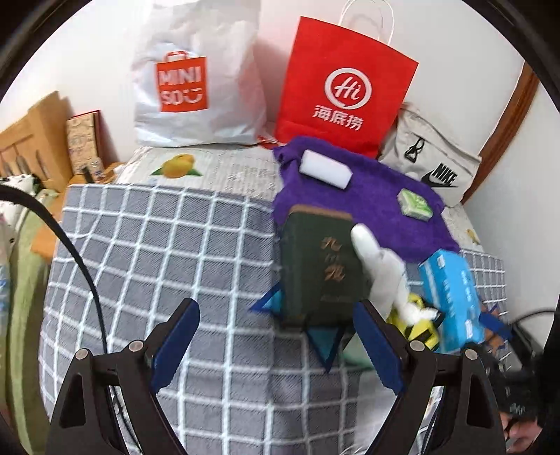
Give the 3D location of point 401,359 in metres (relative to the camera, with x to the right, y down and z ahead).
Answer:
(0.046, 0.043, 0.061)

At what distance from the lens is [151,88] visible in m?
0.229

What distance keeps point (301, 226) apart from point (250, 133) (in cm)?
23.9

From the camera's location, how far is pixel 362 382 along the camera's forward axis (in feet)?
0.616

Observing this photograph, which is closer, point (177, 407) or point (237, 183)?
point (177, 407)

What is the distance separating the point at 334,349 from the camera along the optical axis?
0.687 feet

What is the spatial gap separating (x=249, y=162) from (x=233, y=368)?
0.316 m

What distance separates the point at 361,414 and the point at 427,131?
20.77 inches

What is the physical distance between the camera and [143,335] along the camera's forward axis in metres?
0.173

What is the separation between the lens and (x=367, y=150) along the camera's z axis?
395 mm

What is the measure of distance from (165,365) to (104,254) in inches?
8.84

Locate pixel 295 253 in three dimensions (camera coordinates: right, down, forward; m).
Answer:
(0.018, 0.009, 0.199)

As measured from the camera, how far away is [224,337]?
19.3 cm

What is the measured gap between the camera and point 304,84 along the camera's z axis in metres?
0.305

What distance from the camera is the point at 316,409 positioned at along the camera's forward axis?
167 millimetres

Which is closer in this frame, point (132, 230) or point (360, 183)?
point (132, 230)

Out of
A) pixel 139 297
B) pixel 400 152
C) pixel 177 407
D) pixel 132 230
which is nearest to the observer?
pixel 177 407

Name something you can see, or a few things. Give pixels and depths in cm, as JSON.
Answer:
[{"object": "book", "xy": [322, 263], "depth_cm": 19.5}, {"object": "bedspread", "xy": [175, 245], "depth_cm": 23.5}]
